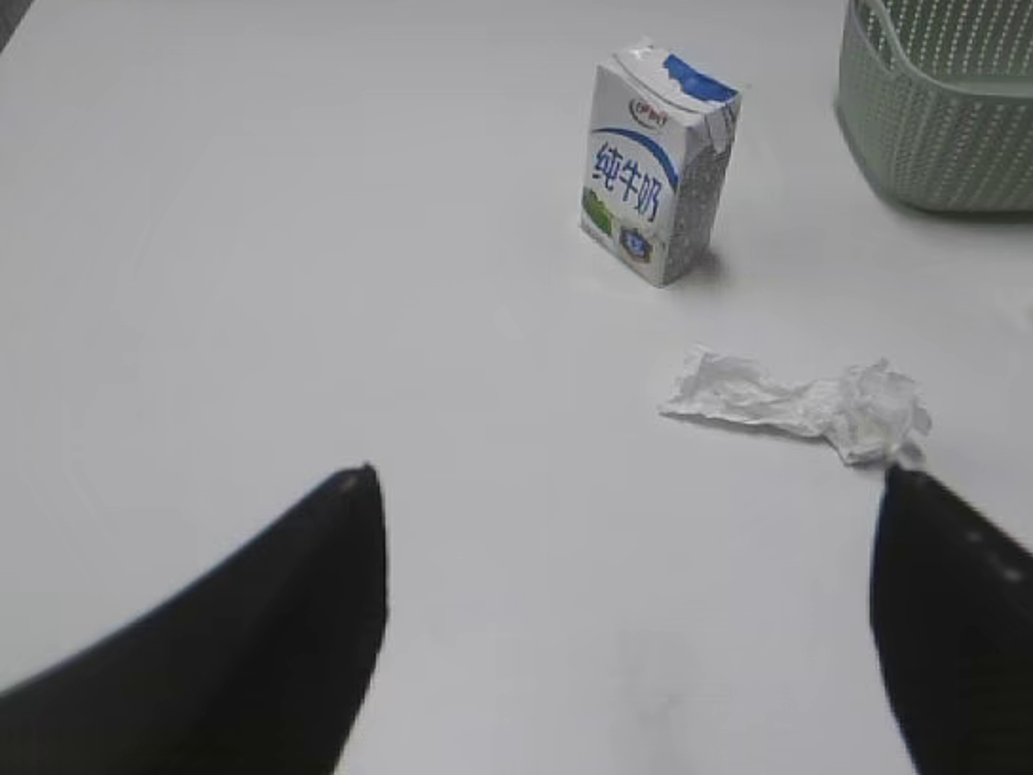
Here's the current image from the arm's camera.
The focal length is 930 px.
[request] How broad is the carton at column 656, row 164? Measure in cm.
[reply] 6.2cm
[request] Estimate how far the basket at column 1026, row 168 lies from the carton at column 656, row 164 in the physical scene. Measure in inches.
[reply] 8.5in
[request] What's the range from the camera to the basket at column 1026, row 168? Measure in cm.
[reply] 48.3cm
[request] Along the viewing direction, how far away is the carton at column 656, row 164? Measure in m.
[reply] 0.392m
